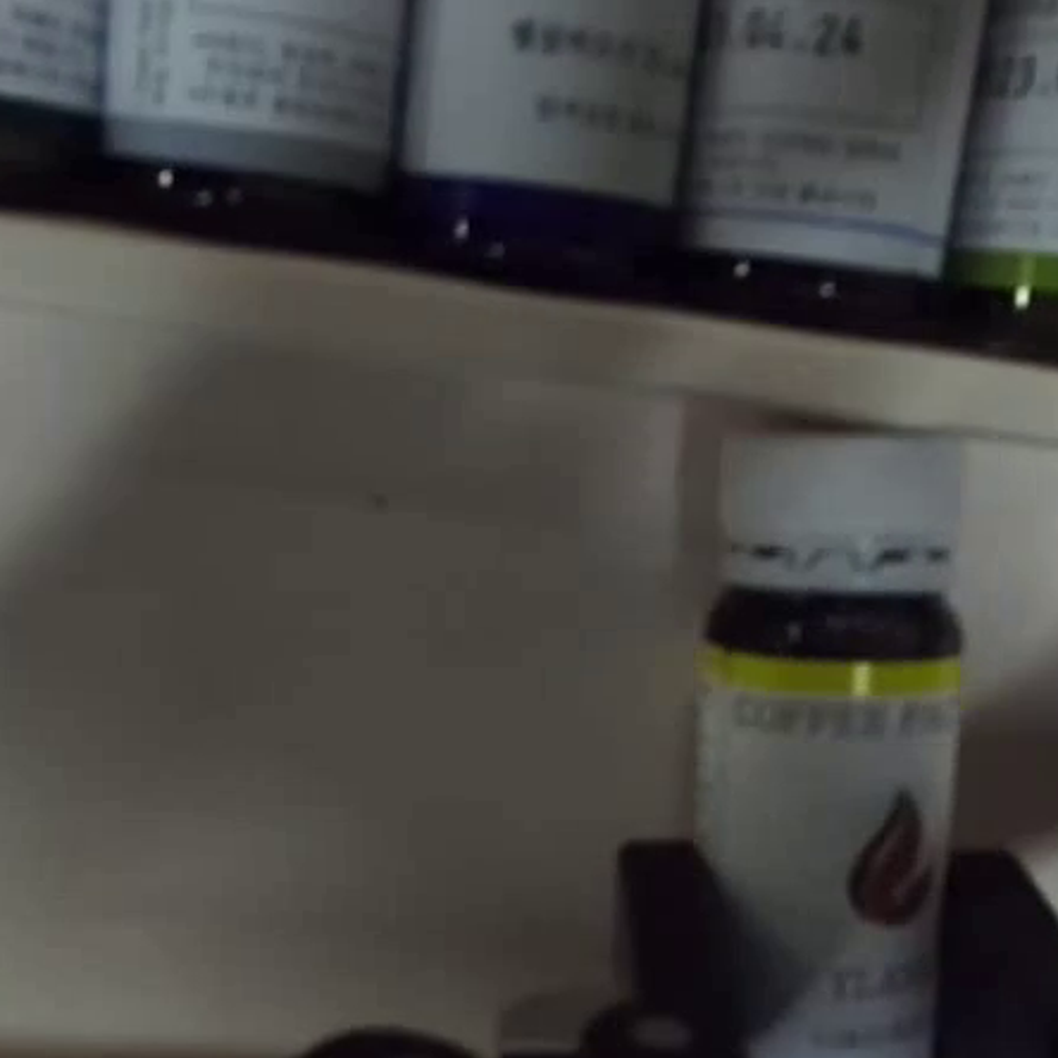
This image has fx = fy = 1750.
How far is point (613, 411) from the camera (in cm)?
16.3
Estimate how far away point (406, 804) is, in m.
0.17
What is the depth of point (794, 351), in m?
0.14
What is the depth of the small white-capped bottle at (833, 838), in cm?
15.7
